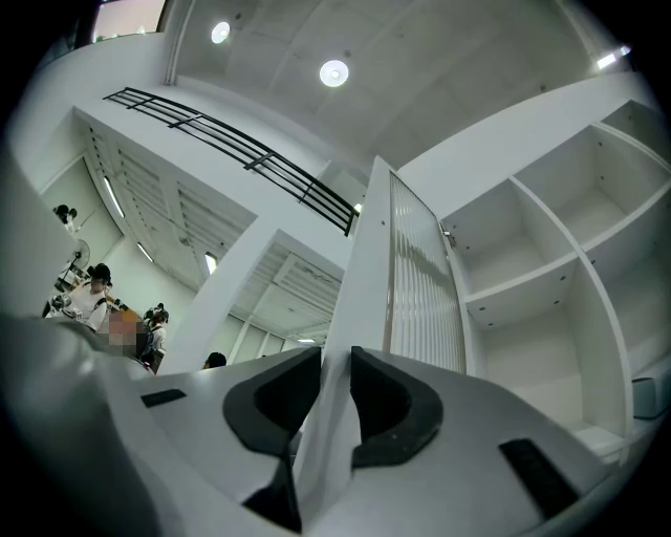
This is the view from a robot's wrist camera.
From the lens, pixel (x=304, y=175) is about two hundred twelve centimetres away.
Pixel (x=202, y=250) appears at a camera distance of two hundred forty-seven centimetres.
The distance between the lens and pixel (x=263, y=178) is one hundred seventy-seven centimetres.
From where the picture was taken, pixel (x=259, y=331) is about five hundred sixty-four centimetres away.
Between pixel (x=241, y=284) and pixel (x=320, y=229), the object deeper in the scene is pixel (x=320, y=229).
